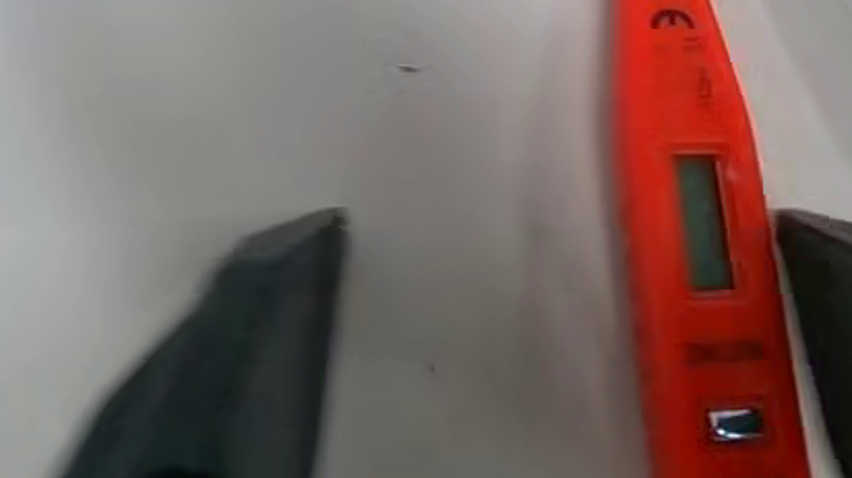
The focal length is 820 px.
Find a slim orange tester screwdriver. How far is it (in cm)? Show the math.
Pixel: (697, 257)
Edges: (620, 200), (760, 180)
Span in the image = sqrt((760 - 620)^2 + (200 - 180)^2) = 141 px
Physical span ≈ 1.6 cm
Distance from the camera = focal length * physical span / span in the image = 820 * 1.6 / 141 = 9.3 cm
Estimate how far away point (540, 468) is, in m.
0.09
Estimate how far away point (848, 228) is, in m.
0.10
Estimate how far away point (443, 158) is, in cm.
10.4
